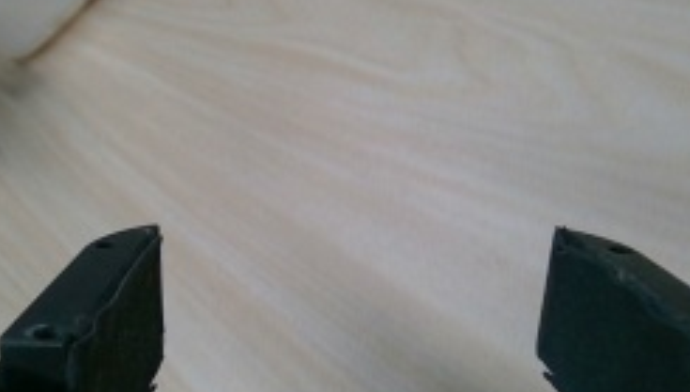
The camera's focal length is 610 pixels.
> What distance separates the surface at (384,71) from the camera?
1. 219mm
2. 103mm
1
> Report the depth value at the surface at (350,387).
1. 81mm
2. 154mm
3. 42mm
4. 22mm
2
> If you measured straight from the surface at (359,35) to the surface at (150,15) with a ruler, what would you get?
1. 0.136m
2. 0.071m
1
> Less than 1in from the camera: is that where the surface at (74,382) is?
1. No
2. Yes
1
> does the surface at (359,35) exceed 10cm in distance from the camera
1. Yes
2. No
1
